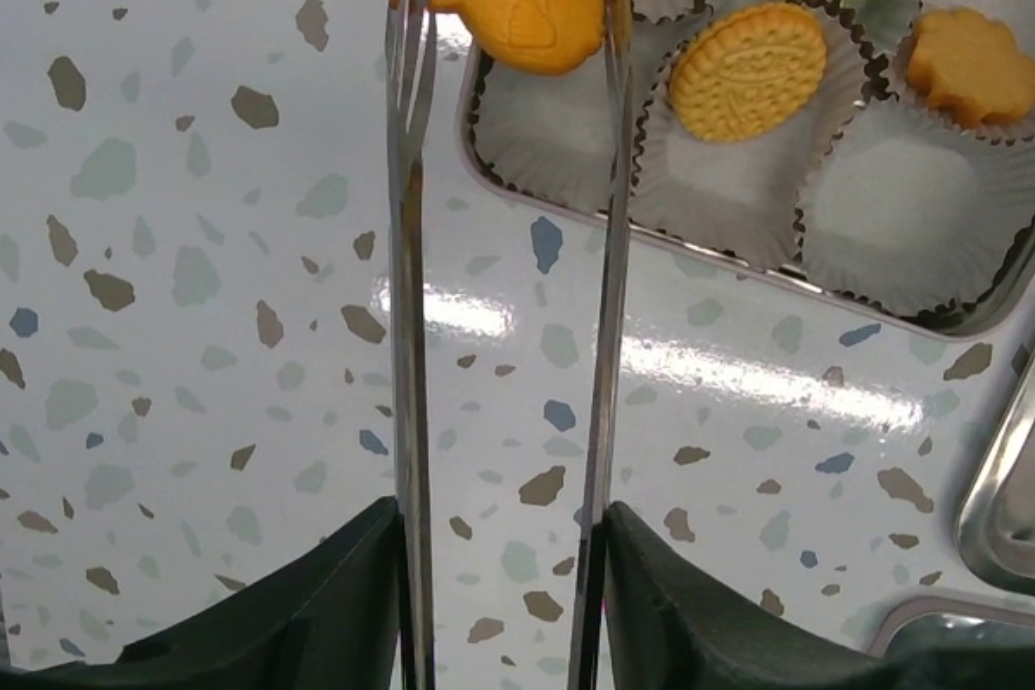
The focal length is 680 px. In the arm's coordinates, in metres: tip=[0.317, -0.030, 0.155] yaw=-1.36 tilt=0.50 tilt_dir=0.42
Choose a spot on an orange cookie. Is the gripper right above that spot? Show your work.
Orange cookie: pixel (754, 66)
Spot straight below the gripper: (555, 340)
Offset right in the image ~ 0.062 m
Offset up in the image ~ 0.099 m
Image right, in the arm's axes = (cos(yaw), sin(yaw)) = (cos(-1.36), sin(-1.36)) = (0.209, -0.978)
Image up, in the arm's axes = (-sin(yaw), cos(yaw)) = (0.978, 0.209)
Move = offset right * image right + offset up * image up = 0.062 * (0.209, -0.978) + 0.099 * (0.978, 0.209) = (0.110, -0.040) m
Target = tip + move = (0.317, -0.030) + (0.110, -0.040) = (0.427, -0.070) m
Distance to move = sqrt(0.110**2 + (-0.040)**2) = 0.117 m
Lined up (within 0.02 m)? 0.117 >= 0.02, so no
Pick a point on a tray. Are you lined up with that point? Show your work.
Tray: pixel (565, 101)
Spot straight below the gripper: (555, 340)
Offset right in the image ~ 0.002 m
Offset up in the image ~ 0.092 m
Image right, in the arm's axes = (cos(yaw), sin(yaw)) = (cos(-1.36), sin(-1.36)) = (0.209, -0.978)
Image up, in the arm's axes = (-sin(yaw), cos(yaw)) = (0.978, 0.209)
Move = offset right * image right + offset up * image up = 0.002 * (0.209, -0.978) + 0.092 * (0.978, 0.209) = (0.090, 0.017) m
Target = tip + move = (0.317, -0.030) + (0.090, 0.017) = (0.407, -0.013) m
Distance to move = sqrt(0.090**2 + 0.017**2) = 0.092 m
Lined up (within 0.02 m)? 0.092 >= 0.02, so no
